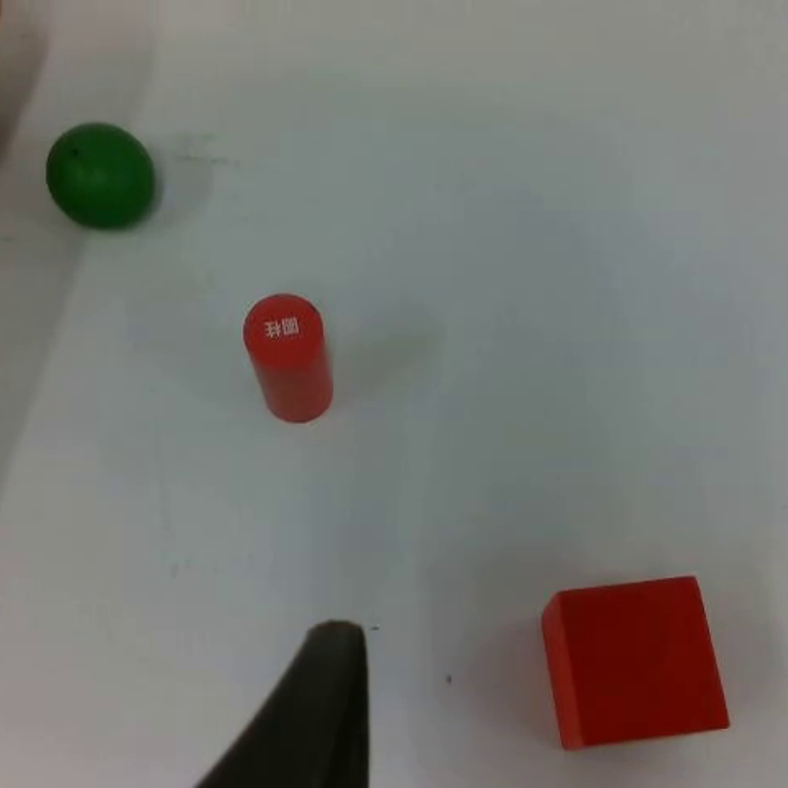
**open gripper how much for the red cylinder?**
Roughly 2.6 cm.

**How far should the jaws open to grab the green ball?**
Roughly 4.5 cm.

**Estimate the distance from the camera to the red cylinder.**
Roughly 35.7 cm.

